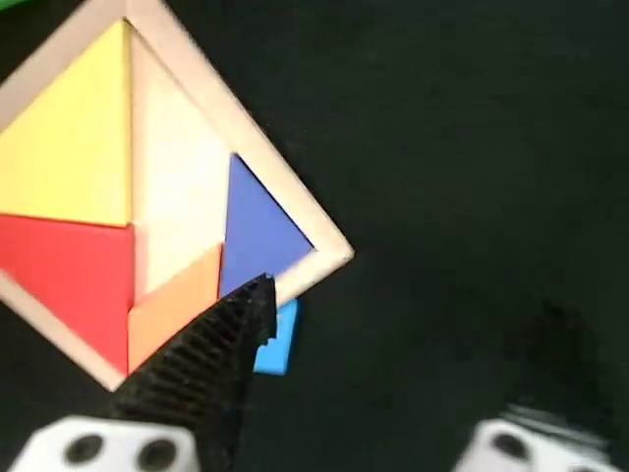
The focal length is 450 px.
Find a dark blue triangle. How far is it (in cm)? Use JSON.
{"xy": [265, 241], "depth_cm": 17.9}
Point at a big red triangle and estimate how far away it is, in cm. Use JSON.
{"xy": [75, 265], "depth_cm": 17.4}
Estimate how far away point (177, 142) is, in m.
0.166
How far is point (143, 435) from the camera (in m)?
0.075
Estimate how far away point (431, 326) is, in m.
0.202
